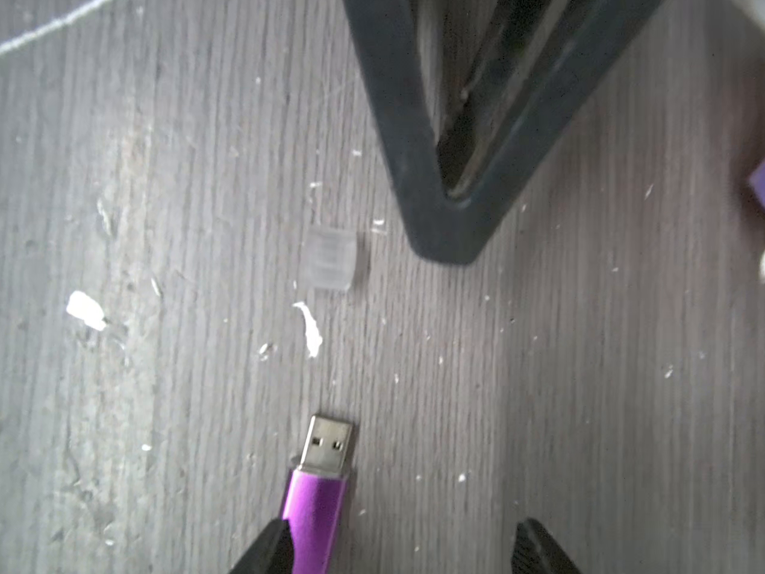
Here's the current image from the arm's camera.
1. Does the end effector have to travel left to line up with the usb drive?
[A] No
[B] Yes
[B]
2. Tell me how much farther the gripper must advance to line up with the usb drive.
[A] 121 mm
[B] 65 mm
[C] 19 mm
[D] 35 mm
[C]
